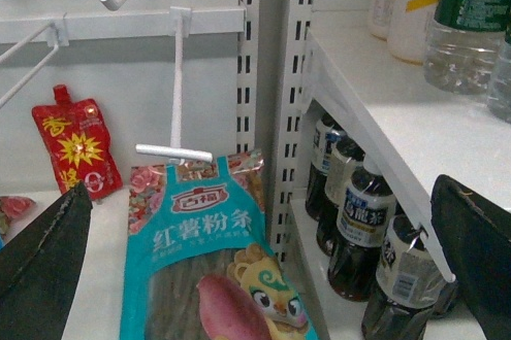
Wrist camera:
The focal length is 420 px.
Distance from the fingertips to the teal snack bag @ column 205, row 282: 35.7 centimetres.
